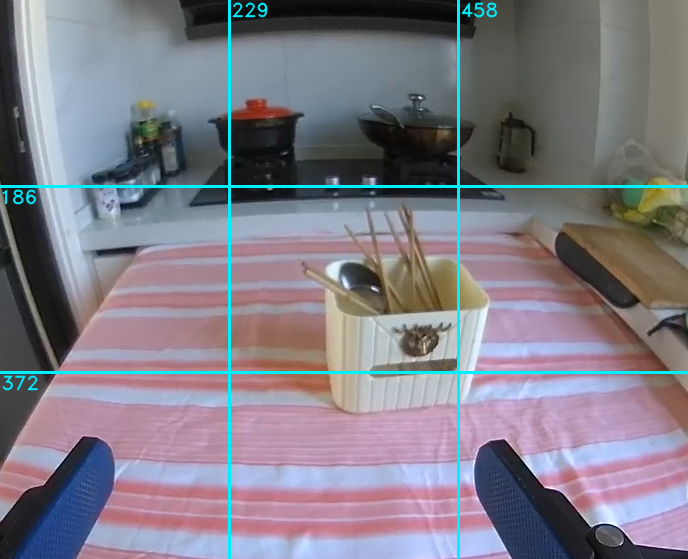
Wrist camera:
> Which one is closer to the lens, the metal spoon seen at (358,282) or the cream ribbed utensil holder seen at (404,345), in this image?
The cream ribbed utensil holder.
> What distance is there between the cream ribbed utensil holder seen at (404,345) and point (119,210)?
796mm.
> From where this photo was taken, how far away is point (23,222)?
733mm.
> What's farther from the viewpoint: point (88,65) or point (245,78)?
Point (245,78).
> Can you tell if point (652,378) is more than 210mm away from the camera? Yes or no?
Yes.
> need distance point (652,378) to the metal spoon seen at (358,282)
452mm.
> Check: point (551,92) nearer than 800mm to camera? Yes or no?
No.
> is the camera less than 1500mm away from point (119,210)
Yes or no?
Yes.
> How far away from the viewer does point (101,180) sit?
852mm.
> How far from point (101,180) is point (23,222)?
204mm.
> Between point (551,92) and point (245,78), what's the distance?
950mm.
